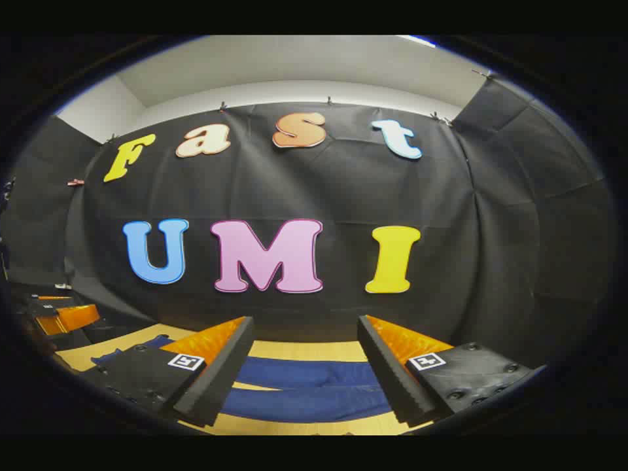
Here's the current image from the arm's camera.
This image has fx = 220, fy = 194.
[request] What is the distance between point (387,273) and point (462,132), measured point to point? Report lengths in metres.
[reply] about 0.787 metres
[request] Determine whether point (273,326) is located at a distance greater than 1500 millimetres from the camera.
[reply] no
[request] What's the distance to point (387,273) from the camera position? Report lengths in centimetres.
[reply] about 62.1 centimetres
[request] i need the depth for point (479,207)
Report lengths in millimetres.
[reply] about 590 millimetres
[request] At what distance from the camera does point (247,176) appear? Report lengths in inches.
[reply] about 25.9 inches
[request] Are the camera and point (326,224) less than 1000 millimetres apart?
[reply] yes
